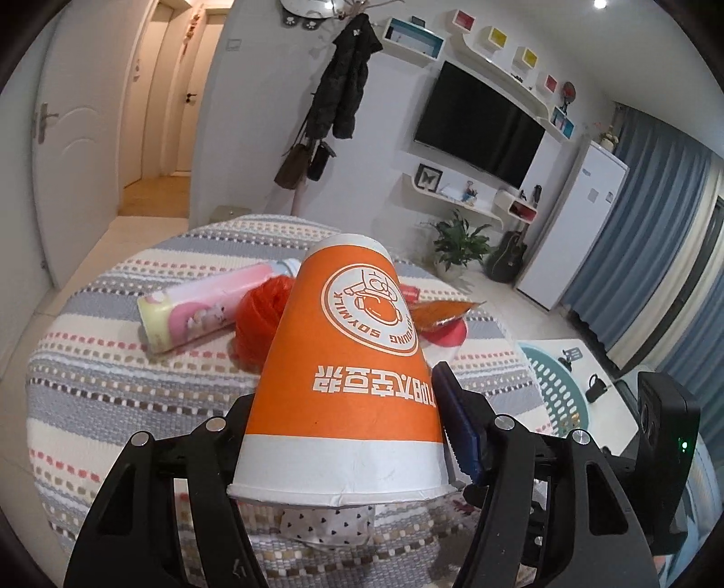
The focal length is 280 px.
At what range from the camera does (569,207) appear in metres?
1.887

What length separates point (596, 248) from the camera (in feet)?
6.558

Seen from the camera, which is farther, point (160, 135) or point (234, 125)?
point (160, 135)

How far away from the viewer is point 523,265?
8.101ft

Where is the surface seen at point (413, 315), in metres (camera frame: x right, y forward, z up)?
(0.050, 0.275, -0.015)

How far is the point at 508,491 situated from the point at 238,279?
234mm

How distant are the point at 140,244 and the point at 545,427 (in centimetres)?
206.7

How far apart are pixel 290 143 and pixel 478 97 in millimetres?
1292

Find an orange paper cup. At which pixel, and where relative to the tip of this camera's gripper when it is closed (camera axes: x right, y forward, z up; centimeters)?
(348,362), offset (-0.4, -4.5, 1.5)

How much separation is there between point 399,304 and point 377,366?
0.130ft

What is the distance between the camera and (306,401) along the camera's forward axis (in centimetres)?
7.4

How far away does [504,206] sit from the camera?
6.526 ft

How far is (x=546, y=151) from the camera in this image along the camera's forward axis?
5.996 ft

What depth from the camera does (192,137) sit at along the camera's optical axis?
7.487 ft

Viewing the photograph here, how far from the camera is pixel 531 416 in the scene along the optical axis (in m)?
0.275

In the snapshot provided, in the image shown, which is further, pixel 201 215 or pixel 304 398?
pixel 201 215

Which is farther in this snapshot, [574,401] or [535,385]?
[574,401]

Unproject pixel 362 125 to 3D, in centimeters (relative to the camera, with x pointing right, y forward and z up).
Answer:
(-0.6, 147.4, 107.0)
